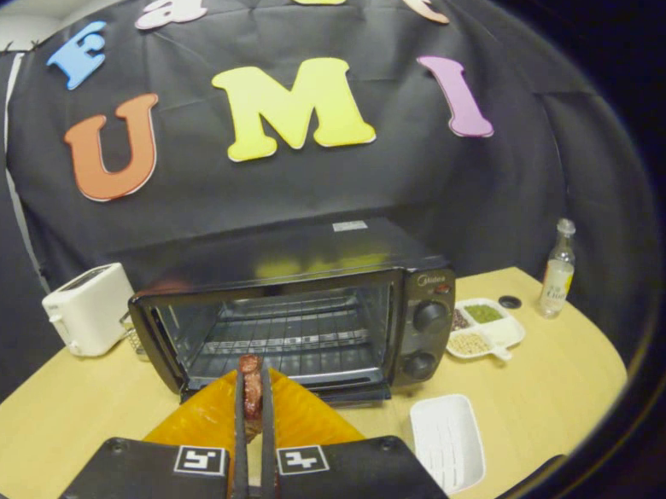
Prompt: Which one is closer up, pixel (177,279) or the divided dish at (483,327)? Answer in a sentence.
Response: Between pixel (177,279) and the divided dish at (483,327), the lens is nearest to pixel (177,279).

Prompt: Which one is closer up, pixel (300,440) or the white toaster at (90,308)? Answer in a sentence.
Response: Between pixel (300,440) and the white toaster at (90,308), the lens is nearest to pixel (300,440).

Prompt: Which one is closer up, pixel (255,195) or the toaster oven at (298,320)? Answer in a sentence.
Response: Between pixel (255,195) and the toaster oven at (298,320), the lens is nearest to the toaster oven at (298,320).

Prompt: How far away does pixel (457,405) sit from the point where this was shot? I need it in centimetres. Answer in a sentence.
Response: The distance between the lens and pixel (457,405) is 22.7 cm.

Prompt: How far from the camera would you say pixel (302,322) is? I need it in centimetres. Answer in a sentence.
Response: Pixel (302,322) lies at roughly 42.1 cm from the camera.

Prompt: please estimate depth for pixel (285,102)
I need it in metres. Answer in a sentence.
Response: The camera is separated from pixel (285,102) by 0.553 m.

